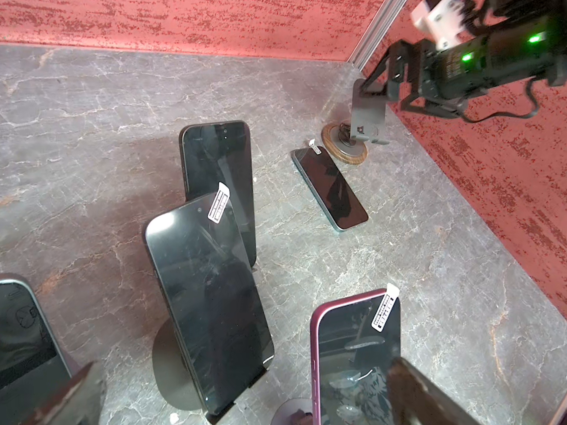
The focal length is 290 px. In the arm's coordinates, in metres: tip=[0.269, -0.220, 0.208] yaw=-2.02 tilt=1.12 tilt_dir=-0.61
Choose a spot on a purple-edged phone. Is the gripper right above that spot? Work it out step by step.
Purple-edged phone: at (355, 324)
Going straight down, the gripper lands at: (171, 413)
Offset right in the picture ≈ 0.094 m
Offset up in the picture ≈ 0.038 m
Picture right, in the arm's axes = (cos(yaw), sin(yaw)) = (cos(-2.02), sin(-2.02)) = (-0.434, -0.901)
Picture up, in the arm's axes = (-sin(yaw), cos(yaw)) = (0.901, -0.434)
Move = offset right × picture right + offset up × picture up = 0.094 × (-0.434, -0.901) + 0.038 × (0.901, -0.434) = (-0.007, -0.101) m
Goal = tip + move = (0.269, -0.220) + (-0.007, -0.101) = (0.262, -0.321) m
Distance to move = √((-0.007)² + (-0.101)²) = 0.101 m
Lined up (within 0.02 m)? 0.101 ≥ 0.02, so no
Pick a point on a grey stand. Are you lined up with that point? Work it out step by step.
Grey stand: at (171, 375)
Going straight down, the gripper lands at: (171, 413)
Offset right in the picture ≈ -0.003 m
Offset up in the picture ≈ 0.027 m
Picture right, in the arm's axes = (cos(yaw), sin(yaw)) = (cos(-2.02), sin(-2.02)) = (-0.434, -0.901)
Picture up, in the arm's axes = (-sin(yaw), cos(yaw)) = (0.901, -0.434)
Move = offset right × picture right + offset up × picture up = -0.003 × (-0.434, -0.901) + 0.027 × (0.901, -0.434) = (0.026, -0.009) m
Goal = tip + move = (0.269, -0.220) + (0.026, -0.009) = (0.295, -0.229) m
Distance to move = √(0.026² + (-0.009)²) = 0.028 m
Lined up (within 0.02 m)? 0.028 ≥ 0.02, so no
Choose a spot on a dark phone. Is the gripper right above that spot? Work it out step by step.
Dark phone: at (197, 250)
Going straight down, the gripper lands at: (171, 413)
Offset right in the picture ≈ -0.008 m (measured in the arm's xy plane; from this camera angle, the point appears right of the landing spot)
Offset up in the picture ≈ 0.085 m
Picture right, in the arm's axes = (cos(yaw), sin(yaw)) = (cos(-2.02), sin(-2.02)) = (-0.434, -0.901)
Picture up, in the arm's axes = (-sin(yaw), cos(yaw)) = (0.901, -0.434)
Move = offset right × picture right + offset up × picture up = -0.008 × (-0.434, -0.901) + 0.085 × (0.901, -0.434) = (0.080, -0.030) m
Goal = tip + move = (0.269, -0.220) + (0.080, -0.030) = (0.349, -0.250) m
Distance to move = √(0.080² + (-0.030)²) = 0.085 m
Lined up (within 0.02 m)? 0.085 ≥ 0.02, so no
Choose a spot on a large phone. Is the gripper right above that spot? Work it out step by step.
Large phone: at (335, 196)
Going straight down, the gripper lands at: (171, 413)
Offset right in the picture ≈ 0.214 m
Offset up in the picture ≈ 0.266 m
Picture right, in the arm's axes = (cos(yaw), sin(yaw)) = (cos(-2.02), sin(-2.02)) = (-0.434, -0.901)
Picture up, in the arm's axes = (-sin(yaw), cos(yaw)) = (0.901, -0.434)
Move = offset right × picture right + offset up × picture up = 0.214 × (-0.434, -0.901) + 0.266 × (0.901, -0.434) = (0.147, -0.308) m
Goal = tip + move = (0.269, -0.220) + (0.147, -0.308) = (0.416, -0.528) m
Distance to move = √(0.147² + (-0.308)²) = 0.341 m
Lined up (within 0.02 m)? 0.341 ≥ 0.02, so no
